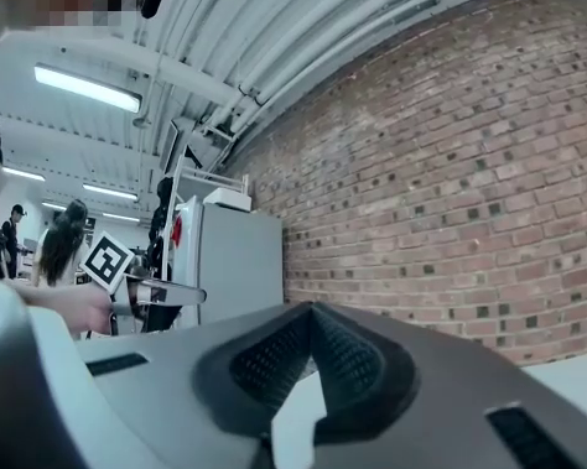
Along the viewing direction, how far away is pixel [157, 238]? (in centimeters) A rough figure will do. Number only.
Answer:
137
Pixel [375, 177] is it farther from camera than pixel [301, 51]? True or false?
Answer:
false
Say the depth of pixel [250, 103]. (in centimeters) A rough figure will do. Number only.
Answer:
142
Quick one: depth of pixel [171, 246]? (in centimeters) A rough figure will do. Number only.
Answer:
123
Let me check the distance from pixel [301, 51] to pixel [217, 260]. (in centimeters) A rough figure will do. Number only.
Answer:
146
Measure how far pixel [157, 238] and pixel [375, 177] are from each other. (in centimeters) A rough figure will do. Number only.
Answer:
164
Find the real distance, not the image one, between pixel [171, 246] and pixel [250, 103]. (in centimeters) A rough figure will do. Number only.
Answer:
137
